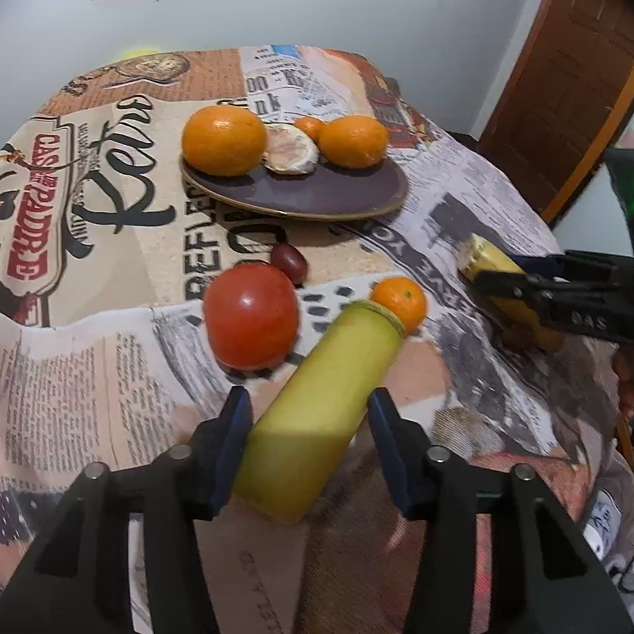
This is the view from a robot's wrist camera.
### To bring the tomato @ [251, 313] into the middle of the view after focusing on the smaller orange @ [399, 295], should I tell the operator to pan left or right?
Left.

### If I exchange the positions of the smaller orange @ [399, 295] and the tomato @ [251, 313], which way does the smaller orange @ [399, 295] travel in this photo, right or left?
Left.

